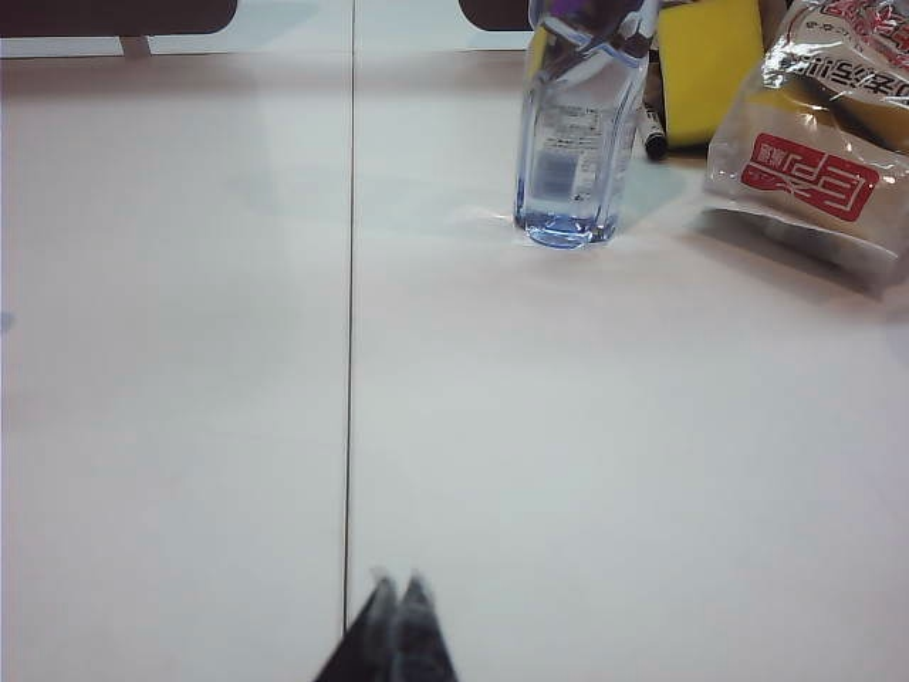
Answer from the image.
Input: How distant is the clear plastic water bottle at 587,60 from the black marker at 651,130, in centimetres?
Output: 16.7 cm
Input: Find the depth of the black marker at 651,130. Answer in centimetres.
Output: 45.6 cm
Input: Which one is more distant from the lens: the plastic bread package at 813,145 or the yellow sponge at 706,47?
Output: the yellow sponge
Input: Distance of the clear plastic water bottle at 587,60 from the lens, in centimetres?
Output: 30.7 cm
